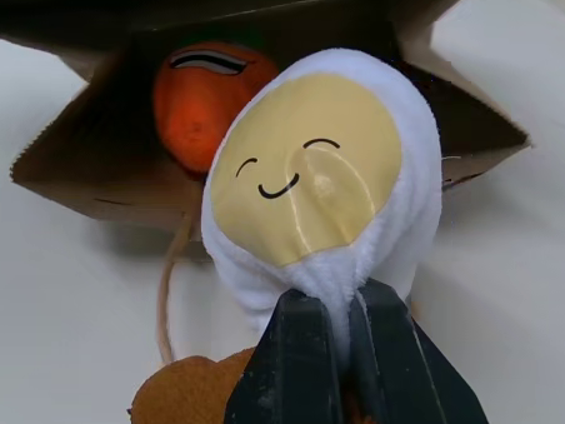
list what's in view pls A white-and-yellow plush with a smiling face, dark gripper fingers, an open brown bag or box, an orange object with a bit of green, a tan cord and a fuzzy orange-brown item on a white surface.
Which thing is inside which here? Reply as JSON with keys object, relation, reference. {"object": "orange object", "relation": "in", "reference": "brown paper container"}
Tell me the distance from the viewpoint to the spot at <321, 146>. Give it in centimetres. 10.2 cm
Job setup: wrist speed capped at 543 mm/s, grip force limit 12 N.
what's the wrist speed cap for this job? The wrist speed cap is 543 mm/s.
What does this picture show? A gripper is holding a smiling white-and-yellow plush in front of an open brown paper container with an orange object in it.
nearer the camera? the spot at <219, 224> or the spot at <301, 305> the spot at <301, 305>
